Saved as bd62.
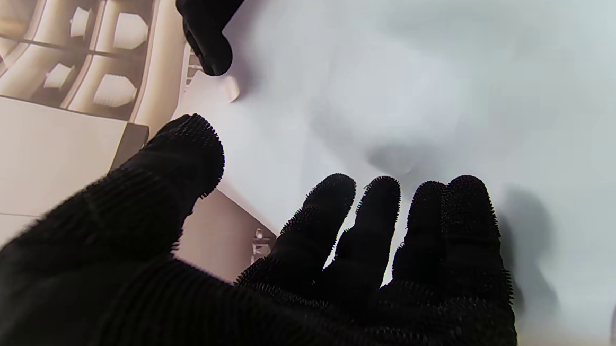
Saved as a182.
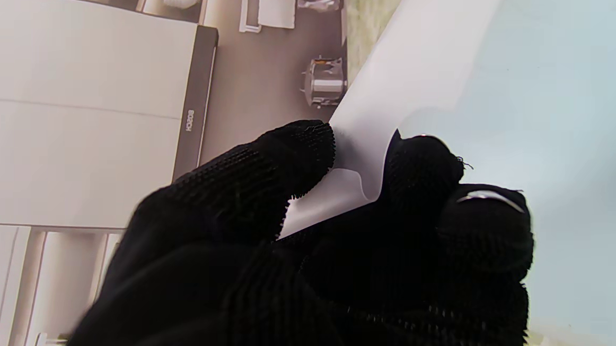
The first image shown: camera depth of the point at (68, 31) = 27.4 in
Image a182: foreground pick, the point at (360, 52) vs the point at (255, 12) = the point at (360, 52)
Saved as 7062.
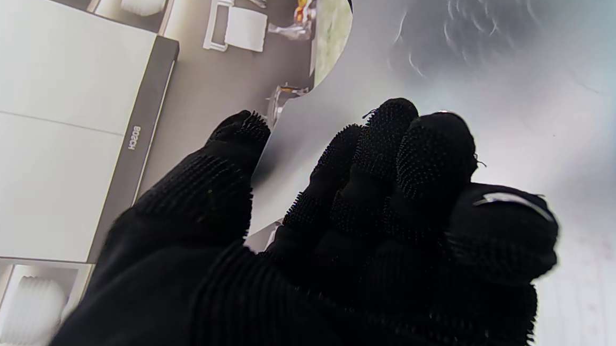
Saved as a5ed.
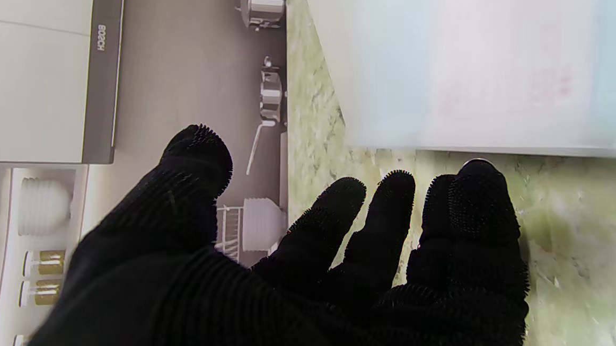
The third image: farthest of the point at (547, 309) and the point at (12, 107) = the point at (12, 107)
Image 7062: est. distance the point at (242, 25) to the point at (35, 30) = 15.3 in
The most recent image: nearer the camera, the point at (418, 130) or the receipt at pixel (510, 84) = the receipt at pixel (510, 84)
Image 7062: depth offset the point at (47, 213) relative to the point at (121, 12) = -3.6 in
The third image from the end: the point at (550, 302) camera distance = 5.7 in
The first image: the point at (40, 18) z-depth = 27.0 in
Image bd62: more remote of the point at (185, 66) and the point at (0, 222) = the point at (185, 66)
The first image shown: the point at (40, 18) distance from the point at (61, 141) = 13.3 in
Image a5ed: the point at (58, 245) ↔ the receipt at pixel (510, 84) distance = 26.4 in
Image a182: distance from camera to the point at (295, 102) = 27.1 in
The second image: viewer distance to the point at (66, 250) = 21.9 in
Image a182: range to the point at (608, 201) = 4.8 in
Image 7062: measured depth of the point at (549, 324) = 4.8 in
